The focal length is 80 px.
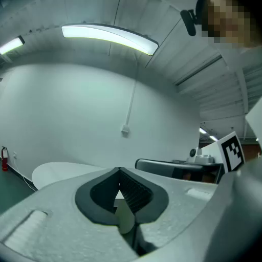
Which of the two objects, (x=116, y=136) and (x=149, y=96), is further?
(x=149, y=96)

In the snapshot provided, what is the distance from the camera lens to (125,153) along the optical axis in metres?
1.022

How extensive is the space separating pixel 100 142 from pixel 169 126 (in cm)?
113.9

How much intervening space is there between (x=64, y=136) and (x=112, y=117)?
2.227 feet

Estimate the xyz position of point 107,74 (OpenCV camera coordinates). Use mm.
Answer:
(-332, -853, 977)

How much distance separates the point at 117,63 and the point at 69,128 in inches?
50.46

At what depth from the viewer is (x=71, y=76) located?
2.606 ft

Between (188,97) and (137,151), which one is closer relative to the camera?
(137,151)

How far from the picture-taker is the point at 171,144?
1.298 m

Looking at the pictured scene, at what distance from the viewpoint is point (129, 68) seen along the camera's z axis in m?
1.101

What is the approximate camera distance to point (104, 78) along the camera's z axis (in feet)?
3.161

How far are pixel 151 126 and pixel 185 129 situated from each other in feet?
2.851

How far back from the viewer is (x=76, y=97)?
829 mm

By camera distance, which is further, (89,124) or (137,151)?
(137,151)

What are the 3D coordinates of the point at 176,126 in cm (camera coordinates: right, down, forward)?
(86.2, -8.0, 136.4)

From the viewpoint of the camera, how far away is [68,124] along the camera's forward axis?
2.600 feet

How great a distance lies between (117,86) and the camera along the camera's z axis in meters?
1.022
